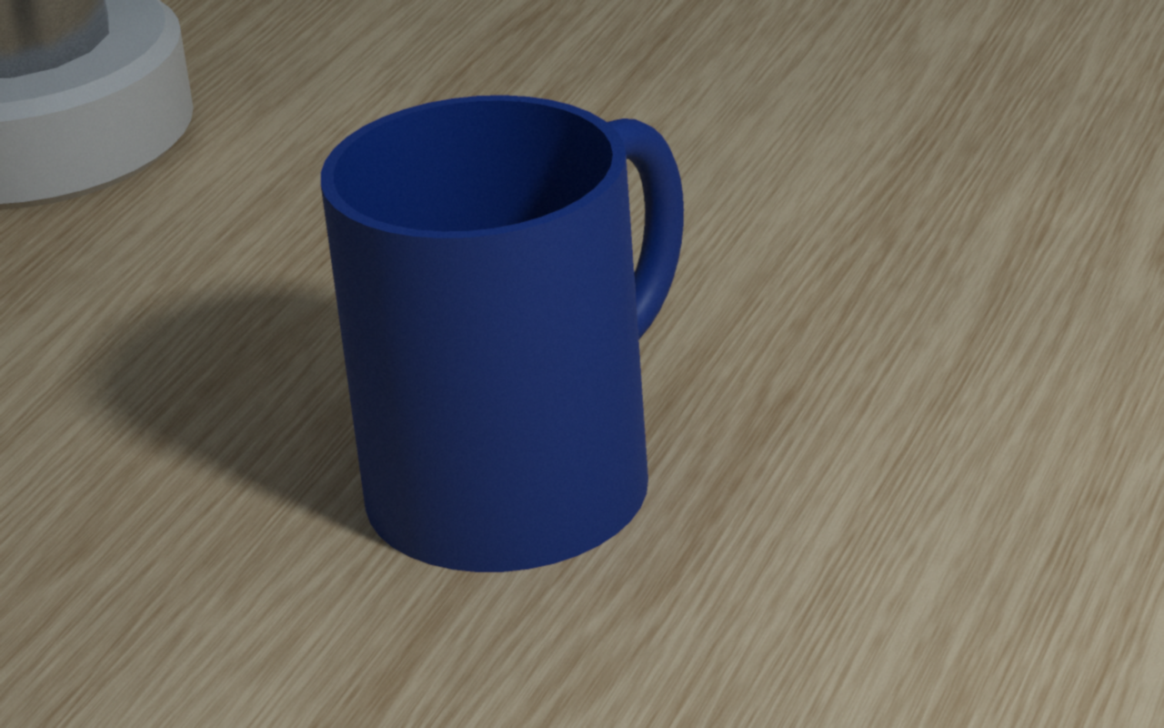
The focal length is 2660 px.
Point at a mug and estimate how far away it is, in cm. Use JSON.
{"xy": [498, 323], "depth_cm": 59.0}
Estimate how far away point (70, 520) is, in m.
0.66
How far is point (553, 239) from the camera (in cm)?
58.4
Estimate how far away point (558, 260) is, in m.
0.59
